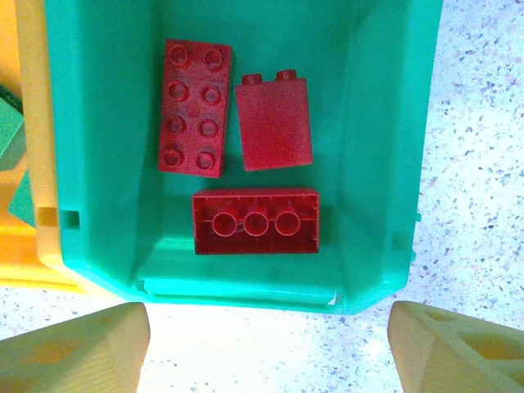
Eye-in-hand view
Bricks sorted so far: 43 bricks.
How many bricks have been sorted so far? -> 43 bricks.
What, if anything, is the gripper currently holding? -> It is holding nothing.
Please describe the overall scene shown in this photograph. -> A green plastic bin containing three red toy bricks rests on a speckled, light-coloured surface. Part of a yellow-orange container with green items inside is visible at the left, and two gripper fingers appear at the bottom corners.
The flat eight-stud red brick at 197,109 is on the left or the right of the end effector? -> Going by the photo, left.
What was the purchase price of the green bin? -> The photo cannot show that.
